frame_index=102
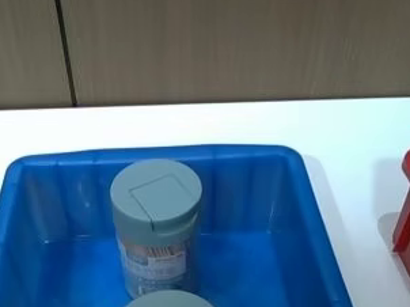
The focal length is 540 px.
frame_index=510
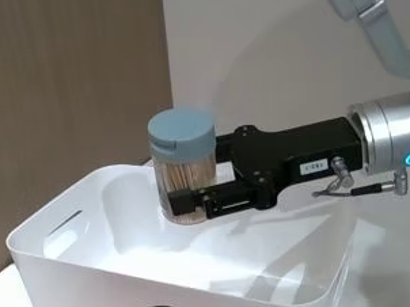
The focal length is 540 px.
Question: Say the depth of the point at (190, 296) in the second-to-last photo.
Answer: around 22.8 cm

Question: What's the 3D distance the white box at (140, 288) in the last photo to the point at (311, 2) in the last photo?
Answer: around 52.7 cm

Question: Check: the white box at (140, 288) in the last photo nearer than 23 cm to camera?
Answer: no

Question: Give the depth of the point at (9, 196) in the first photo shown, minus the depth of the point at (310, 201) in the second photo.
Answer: -26.5 cm

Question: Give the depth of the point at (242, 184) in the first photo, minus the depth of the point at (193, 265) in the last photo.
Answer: -28.2 cm

